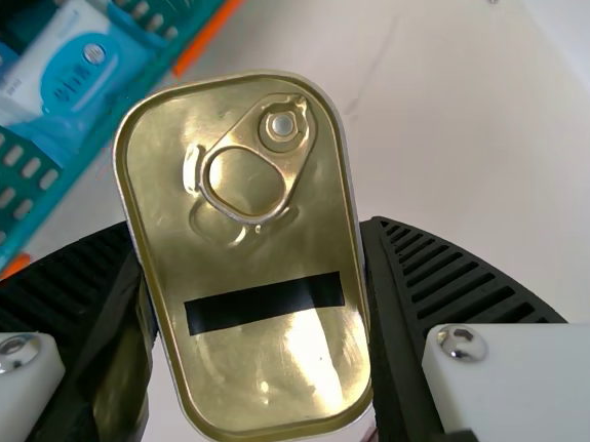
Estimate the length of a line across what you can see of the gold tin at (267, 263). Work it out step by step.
True size ≈ 5.4 cm
Edges: (148, 283), (359, 248)
Size in pixels = √((359 - 148)² + (283 - 248)²) = 214 px
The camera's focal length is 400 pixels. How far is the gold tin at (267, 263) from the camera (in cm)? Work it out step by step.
Distance from the camera = focal length · true size / size in pixels = 400 · 5.4 / 214 = 10.1 cm
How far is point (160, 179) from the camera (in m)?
0.10
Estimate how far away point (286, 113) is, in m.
0.10
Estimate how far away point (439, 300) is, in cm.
8.3
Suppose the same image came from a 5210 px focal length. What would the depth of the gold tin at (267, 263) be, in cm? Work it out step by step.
Distance from the camera = focal length · true size / size in pixels = 5210 · 5.4 / 214 = 131.5 cm
